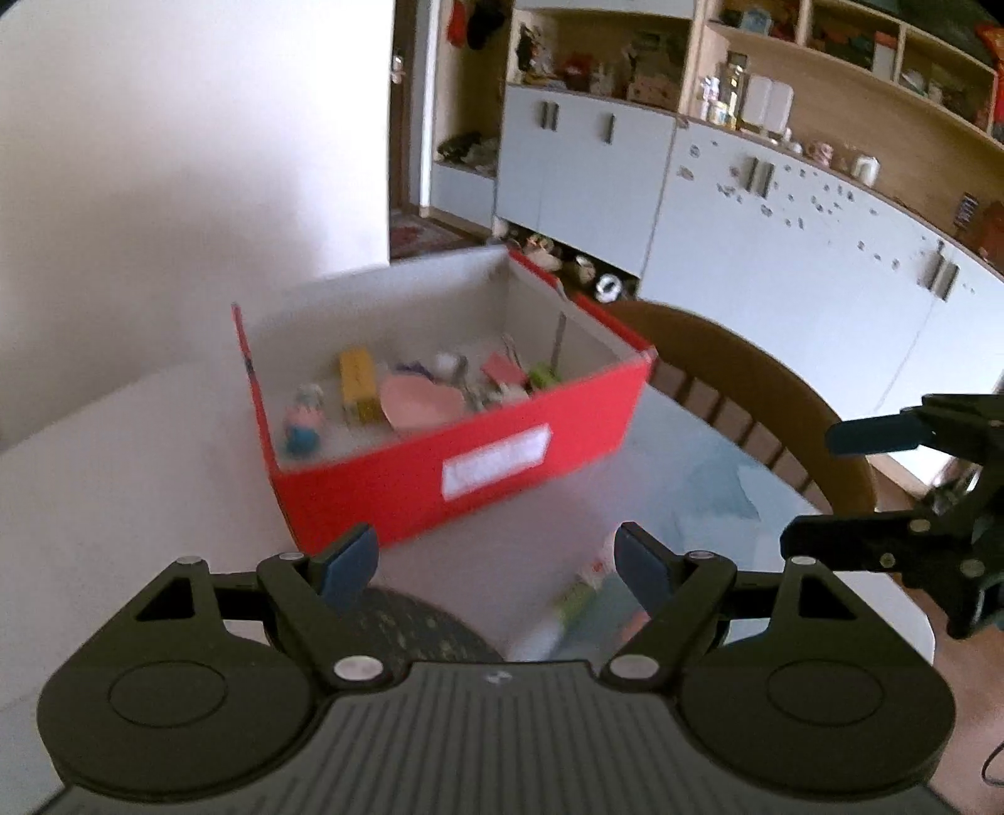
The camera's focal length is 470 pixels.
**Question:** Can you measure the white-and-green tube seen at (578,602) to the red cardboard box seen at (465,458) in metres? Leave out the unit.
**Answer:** 0.118

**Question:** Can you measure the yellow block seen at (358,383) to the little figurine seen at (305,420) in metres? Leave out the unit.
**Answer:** 0.059

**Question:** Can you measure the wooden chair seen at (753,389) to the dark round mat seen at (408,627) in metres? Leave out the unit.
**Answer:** 0.477

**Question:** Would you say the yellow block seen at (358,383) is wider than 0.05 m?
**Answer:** no

